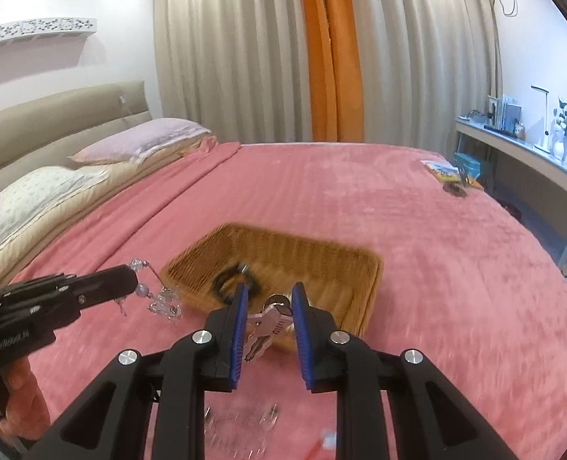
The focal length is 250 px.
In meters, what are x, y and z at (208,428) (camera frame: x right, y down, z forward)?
(-0.077, 0.212, 0.187)

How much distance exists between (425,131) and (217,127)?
1.794 m

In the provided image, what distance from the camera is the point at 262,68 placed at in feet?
5.381

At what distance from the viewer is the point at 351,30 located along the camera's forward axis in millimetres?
1401

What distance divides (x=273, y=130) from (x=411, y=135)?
3.799 feet

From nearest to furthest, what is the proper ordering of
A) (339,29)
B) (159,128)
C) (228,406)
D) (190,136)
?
(228,406) → (159,128) → (190,136) → (339,29)

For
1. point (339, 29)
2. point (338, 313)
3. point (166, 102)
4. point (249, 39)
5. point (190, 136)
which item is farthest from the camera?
point (166, 102)

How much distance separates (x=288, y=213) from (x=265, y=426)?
472 mm

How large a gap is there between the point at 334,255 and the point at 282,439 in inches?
10.48

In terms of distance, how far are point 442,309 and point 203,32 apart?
236.9 centimetres

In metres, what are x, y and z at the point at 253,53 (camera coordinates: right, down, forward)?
(-0.222, -1.432, 1.595)

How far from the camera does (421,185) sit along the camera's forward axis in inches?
28.15

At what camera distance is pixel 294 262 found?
0.401 metres

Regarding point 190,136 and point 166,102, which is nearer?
point 190,136

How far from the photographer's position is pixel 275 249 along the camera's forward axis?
41.5cm

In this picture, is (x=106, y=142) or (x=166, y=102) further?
(x=166, y=102)

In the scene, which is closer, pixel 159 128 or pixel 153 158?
pixel 153 158

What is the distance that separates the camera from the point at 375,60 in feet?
4.875

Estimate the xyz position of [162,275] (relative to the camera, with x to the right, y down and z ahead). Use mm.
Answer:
(-177, 67, 323)

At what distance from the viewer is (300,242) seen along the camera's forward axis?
0.392 meters

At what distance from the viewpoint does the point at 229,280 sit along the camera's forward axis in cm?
36.5

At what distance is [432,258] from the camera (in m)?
0.404

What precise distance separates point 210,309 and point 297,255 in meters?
0.176
